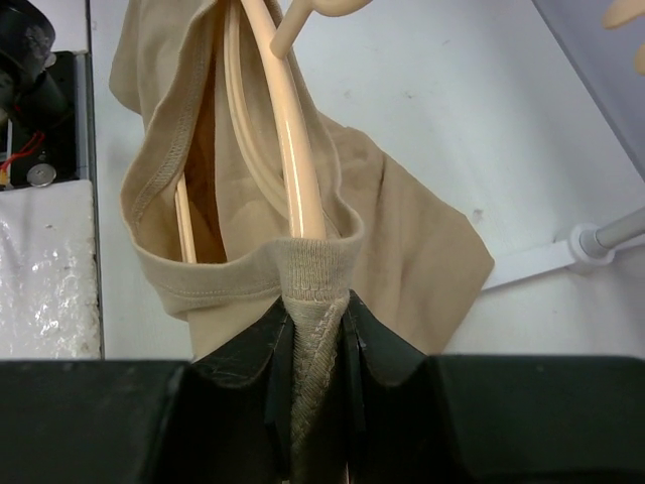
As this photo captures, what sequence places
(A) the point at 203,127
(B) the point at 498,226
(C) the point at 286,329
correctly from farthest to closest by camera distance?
(B) the point at 498,226
(A) the point at 203,127
(C) the point at 286,329

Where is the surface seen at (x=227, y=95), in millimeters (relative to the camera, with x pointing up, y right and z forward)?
(67, -43, 184)

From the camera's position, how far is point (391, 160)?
487 millimetres

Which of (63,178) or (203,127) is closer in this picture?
(203,127)

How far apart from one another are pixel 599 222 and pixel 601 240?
8.5cm

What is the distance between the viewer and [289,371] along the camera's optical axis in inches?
3.81

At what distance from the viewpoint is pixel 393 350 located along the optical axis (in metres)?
0.086

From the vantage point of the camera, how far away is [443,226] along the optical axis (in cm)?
46.3

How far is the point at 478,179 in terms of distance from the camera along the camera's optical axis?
511 mm

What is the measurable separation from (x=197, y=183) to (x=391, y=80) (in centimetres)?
43.2

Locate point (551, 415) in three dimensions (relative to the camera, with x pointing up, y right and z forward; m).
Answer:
(-0.014, 0.018, 0.031)

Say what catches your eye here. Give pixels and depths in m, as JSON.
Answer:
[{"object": "ribbed collar", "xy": [315, 272], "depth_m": 0.111}]

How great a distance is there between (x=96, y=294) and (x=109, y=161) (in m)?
0.163

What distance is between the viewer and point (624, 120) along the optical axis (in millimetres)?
580

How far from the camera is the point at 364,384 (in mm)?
62

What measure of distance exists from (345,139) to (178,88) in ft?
1.003

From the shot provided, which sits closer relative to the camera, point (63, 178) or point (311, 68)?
point (63, 178)

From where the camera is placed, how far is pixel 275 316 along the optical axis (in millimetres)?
111
